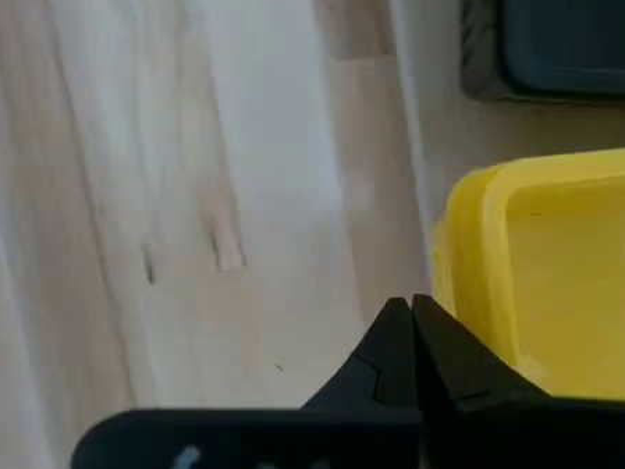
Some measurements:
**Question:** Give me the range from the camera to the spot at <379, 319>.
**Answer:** Estimated at 8.9 cm.

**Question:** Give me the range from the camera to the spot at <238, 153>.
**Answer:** Estimated at 18.6 cm.

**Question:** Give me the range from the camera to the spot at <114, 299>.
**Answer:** Estimated at 18.6 cm.

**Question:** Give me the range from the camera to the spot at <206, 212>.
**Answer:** Estimated at 18.6 cm.

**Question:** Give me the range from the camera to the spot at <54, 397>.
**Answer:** Estimated at 18.5 cm.

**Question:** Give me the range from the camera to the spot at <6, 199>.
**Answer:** Estimated at 18.2 cm.

